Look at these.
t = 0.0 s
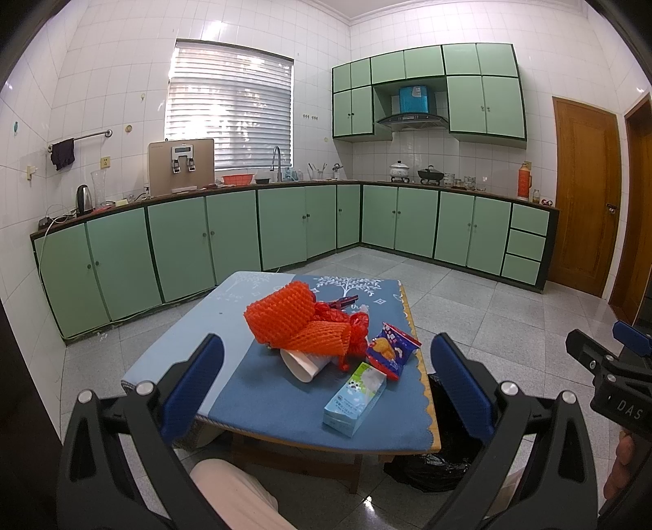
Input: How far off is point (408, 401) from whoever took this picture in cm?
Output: 33.9 centimetres
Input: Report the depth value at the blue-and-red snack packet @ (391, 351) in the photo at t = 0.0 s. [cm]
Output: 43.0 centimetres
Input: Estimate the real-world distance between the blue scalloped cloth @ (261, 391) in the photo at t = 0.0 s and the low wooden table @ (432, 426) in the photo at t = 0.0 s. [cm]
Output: 27.1 centimetres
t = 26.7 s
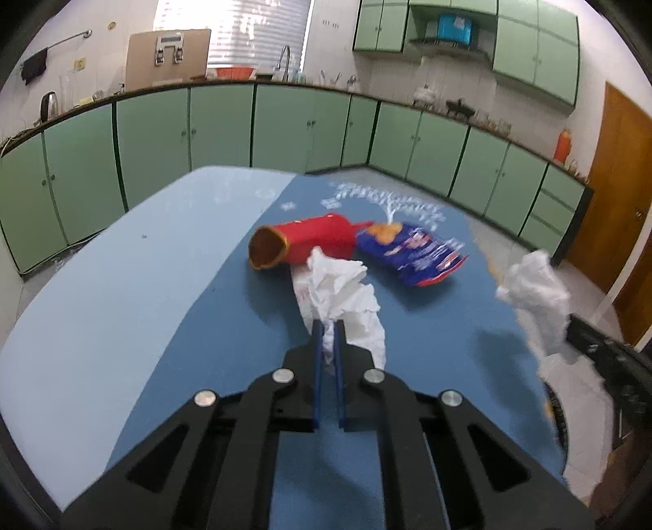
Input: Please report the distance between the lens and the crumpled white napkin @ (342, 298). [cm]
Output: 12.7 centimetres
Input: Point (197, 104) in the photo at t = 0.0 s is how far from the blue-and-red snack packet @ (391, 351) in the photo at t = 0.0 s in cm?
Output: 245.4 centimetres
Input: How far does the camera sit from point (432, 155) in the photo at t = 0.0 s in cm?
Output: 262.0 centimetres
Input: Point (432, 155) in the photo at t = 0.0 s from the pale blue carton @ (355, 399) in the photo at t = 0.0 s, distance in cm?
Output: 301.8 centimetres
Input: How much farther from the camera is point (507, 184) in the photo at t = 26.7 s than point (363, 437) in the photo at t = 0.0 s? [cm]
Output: 130.3 centimetres
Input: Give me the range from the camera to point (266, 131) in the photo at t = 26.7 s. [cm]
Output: 149.0 centimetres
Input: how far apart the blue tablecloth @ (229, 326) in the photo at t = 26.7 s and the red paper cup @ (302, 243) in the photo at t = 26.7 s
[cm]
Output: 8.3 centimetres
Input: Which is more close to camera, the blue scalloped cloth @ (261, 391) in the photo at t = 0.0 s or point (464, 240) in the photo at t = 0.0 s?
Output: the blue scalloped cloth @ (261, 391) in the photo at t = 0.0 s
